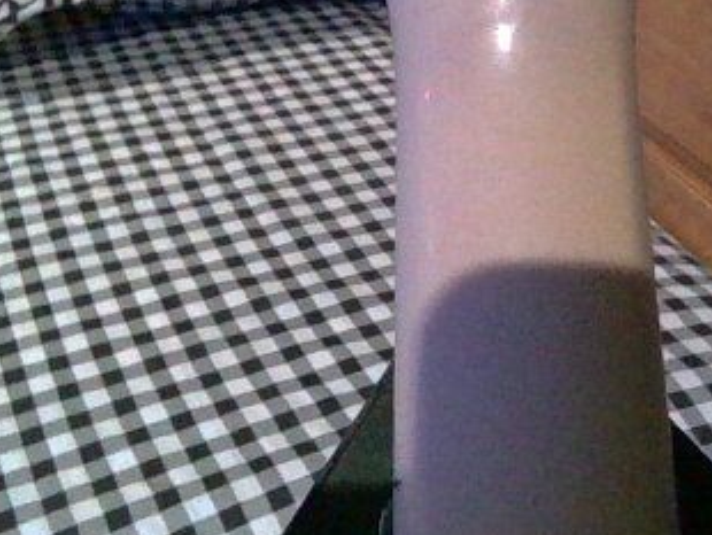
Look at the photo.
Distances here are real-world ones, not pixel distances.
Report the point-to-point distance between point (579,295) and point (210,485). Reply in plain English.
Straight line: 0.35 meters.
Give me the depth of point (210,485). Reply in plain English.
That's 0.41 meters.
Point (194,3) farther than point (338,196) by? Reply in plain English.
Looks like 0.19 meters.
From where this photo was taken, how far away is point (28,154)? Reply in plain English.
I'd estimate 0.60 meters.
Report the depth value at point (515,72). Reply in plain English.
The depth is 0.08 meters.
